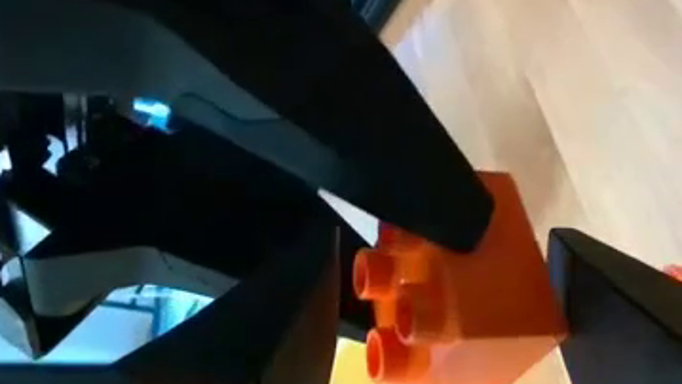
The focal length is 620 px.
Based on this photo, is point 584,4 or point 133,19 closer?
point 133,19

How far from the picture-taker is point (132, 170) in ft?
0.47

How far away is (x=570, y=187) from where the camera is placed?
323mm

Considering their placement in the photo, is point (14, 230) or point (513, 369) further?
point (14, 230)

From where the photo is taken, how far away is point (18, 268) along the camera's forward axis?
0.15 m

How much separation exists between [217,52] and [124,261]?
2.63 inches

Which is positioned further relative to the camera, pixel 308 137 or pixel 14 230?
pixel 14 230

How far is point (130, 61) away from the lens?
0.292ft

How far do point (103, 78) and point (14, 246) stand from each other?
7.6cm

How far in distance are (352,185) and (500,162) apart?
1.002ft

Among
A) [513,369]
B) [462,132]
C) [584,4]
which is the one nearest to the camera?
[513,369]

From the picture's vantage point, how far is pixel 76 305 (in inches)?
5.86

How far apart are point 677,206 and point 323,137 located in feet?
0.75

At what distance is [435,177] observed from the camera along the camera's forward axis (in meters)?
0.10

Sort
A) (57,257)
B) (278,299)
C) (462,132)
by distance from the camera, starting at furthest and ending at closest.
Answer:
(462,132) > (57,257) > (278,299)

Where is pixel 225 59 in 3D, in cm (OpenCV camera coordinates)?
(-1.6, -1.9, 8.8)

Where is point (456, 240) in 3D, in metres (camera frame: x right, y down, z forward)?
(0.018, 0.007, 0.095)

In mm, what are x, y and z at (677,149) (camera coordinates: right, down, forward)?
(152, -19, 268)

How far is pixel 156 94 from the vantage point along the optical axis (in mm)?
94

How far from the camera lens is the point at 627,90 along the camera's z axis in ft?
0.98

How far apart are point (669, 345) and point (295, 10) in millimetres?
72

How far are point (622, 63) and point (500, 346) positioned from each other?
26.1cm

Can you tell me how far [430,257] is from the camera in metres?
0.10
